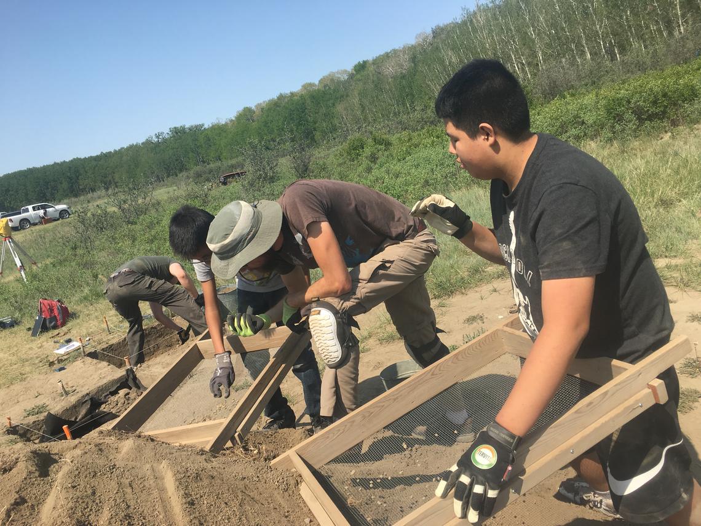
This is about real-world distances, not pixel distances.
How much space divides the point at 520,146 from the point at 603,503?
1.61m

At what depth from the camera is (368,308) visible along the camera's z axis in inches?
104

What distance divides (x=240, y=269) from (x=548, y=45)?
4036 cm

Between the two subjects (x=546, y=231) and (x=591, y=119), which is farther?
(x=591, y=119)

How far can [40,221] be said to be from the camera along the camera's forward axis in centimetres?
3456

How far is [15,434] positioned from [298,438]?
11.4 feet

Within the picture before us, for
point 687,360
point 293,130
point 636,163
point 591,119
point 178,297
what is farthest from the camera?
point 293,130

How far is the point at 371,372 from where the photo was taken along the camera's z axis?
4.43 m

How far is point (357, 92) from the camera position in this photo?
5631cm

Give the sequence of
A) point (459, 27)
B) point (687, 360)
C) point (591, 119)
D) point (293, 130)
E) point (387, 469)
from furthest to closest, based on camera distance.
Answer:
point (293, 130) > point (459, 27) > point (591, 119) > point (687, 360) > point (387, 469)

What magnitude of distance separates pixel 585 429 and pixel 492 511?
0.39 metres

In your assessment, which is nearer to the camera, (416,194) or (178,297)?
(178,297)

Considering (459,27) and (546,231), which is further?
(459,27)

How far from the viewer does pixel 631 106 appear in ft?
38.4

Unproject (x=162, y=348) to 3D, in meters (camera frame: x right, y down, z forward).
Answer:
(-2.78, 1.26, 7.18)

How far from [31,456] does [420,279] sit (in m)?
2.10

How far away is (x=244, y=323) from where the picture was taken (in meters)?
2.97

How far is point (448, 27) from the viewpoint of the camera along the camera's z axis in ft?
194

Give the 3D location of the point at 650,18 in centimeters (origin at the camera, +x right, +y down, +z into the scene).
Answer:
(1794, -1458, 2905)

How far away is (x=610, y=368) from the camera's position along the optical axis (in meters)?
1.58

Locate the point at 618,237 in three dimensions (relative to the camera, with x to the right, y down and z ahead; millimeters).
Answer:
(785, -74, 1426)

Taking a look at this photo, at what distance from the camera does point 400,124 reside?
41.1 metres

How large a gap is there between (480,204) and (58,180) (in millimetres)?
80174
